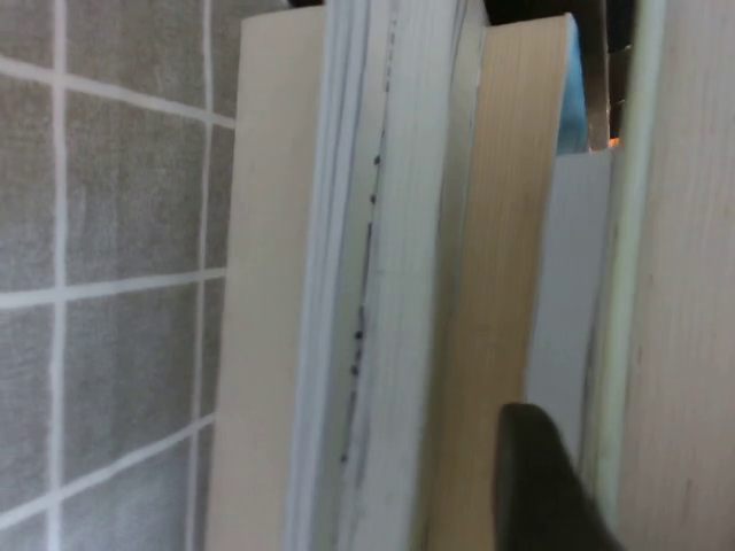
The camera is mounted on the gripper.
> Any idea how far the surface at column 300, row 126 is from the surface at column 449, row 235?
50mm
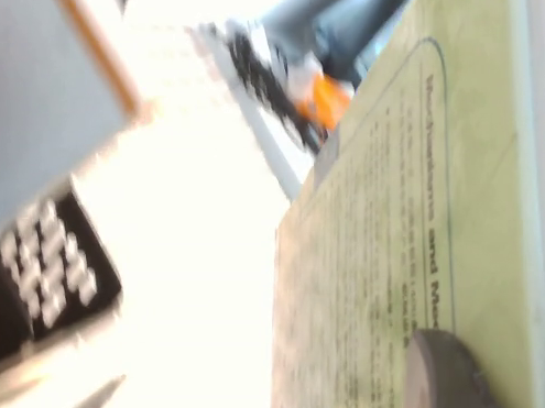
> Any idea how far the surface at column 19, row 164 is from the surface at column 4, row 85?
32mm
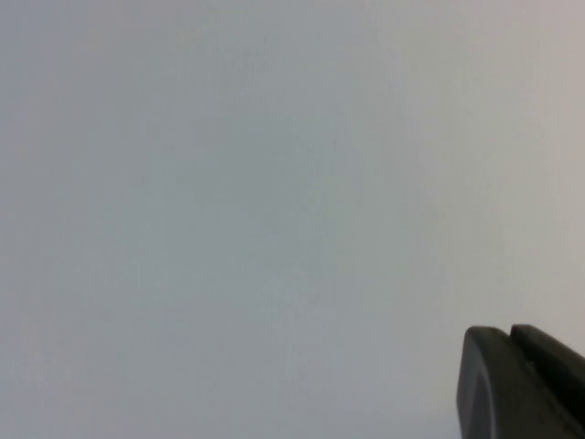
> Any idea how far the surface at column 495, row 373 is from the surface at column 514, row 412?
12mm
